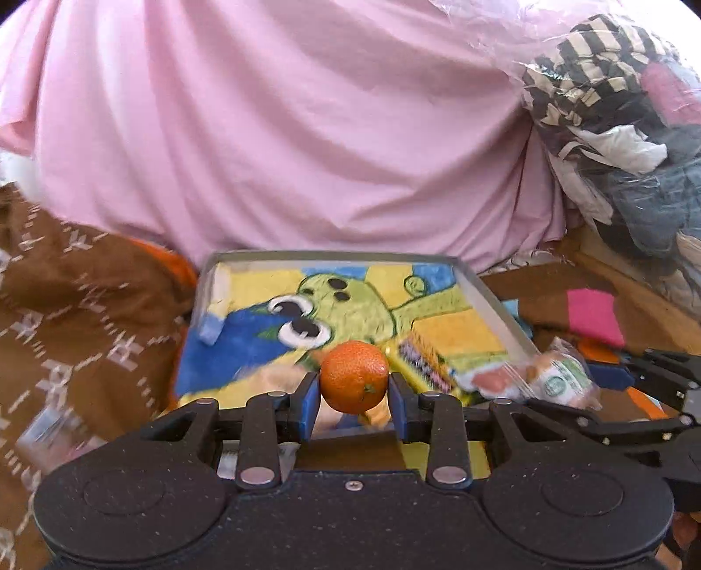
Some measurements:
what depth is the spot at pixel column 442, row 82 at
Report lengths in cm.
Approximately 39.8cm.
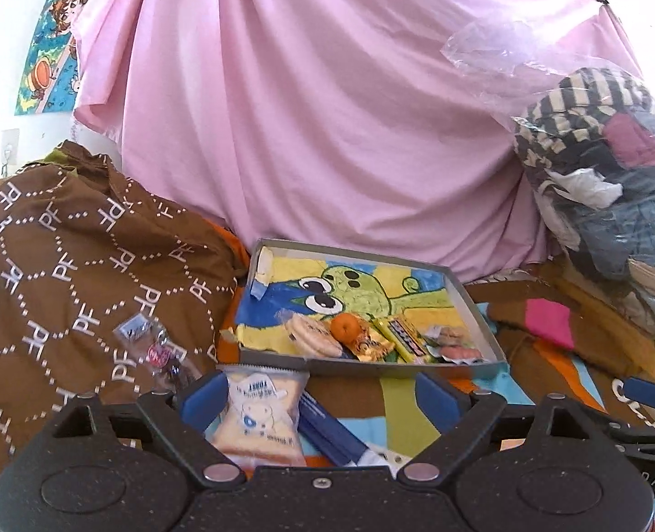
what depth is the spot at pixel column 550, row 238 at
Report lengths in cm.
Approximately 63.5cm.
